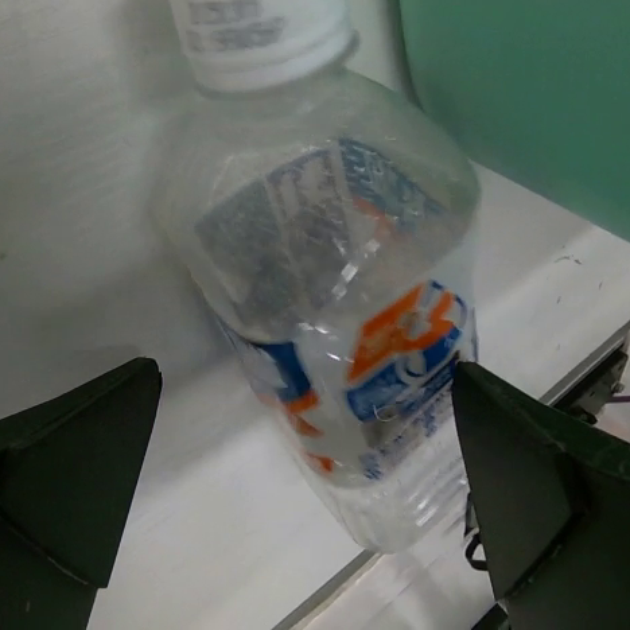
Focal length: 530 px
Q: Quick sanity check: is the bottle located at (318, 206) closer than 3 centimetres to the end effector tips?
A: no
